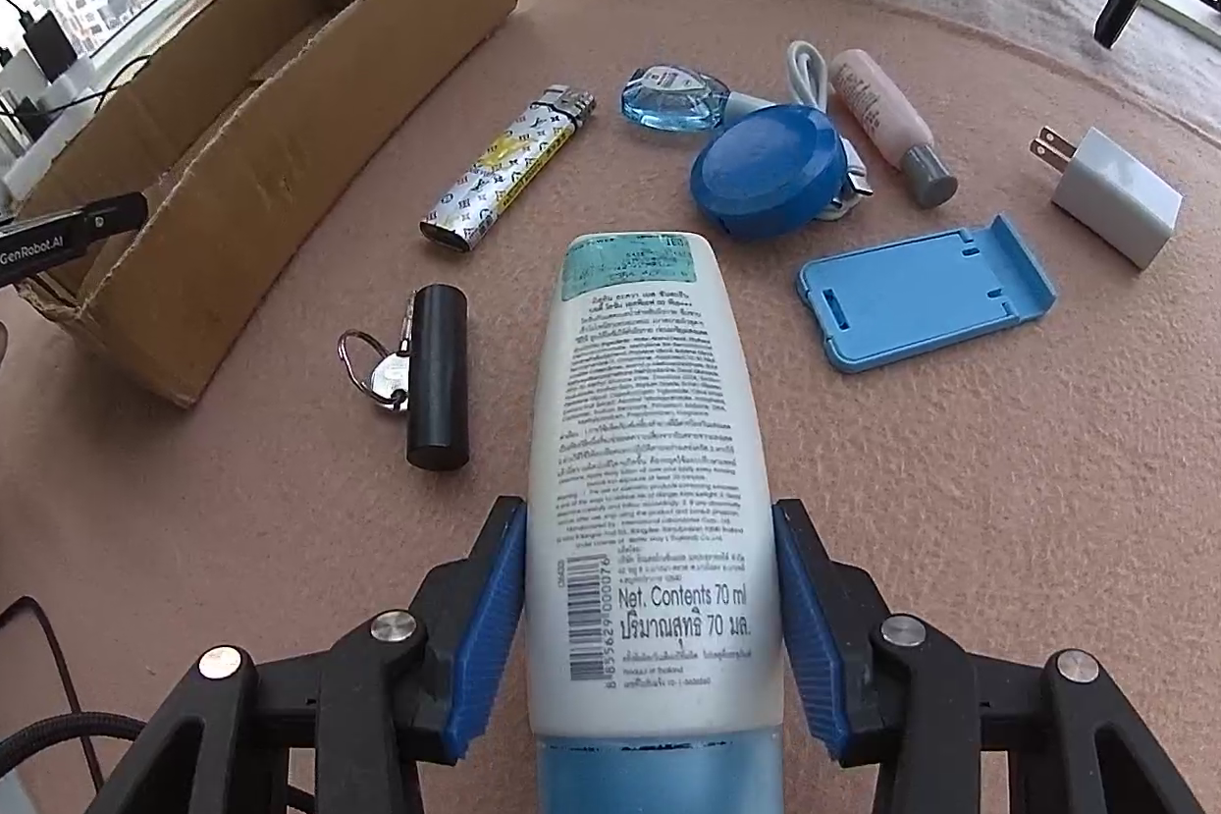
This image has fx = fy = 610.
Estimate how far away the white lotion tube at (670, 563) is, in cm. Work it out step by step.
Physical size ≈ 4.3 cm
Edges: (526, 570), (776, 558)
Size in the image = √((776 - 526)² + (570 - 558)²) = 250 px
Distance = focal length × physical size / size in the image = 610 × 4.3 / 250 = 10.5 cm
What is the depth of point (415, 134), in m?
0.230
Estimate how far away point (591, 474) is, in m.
0.102
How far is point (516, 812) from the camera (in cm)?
11.0
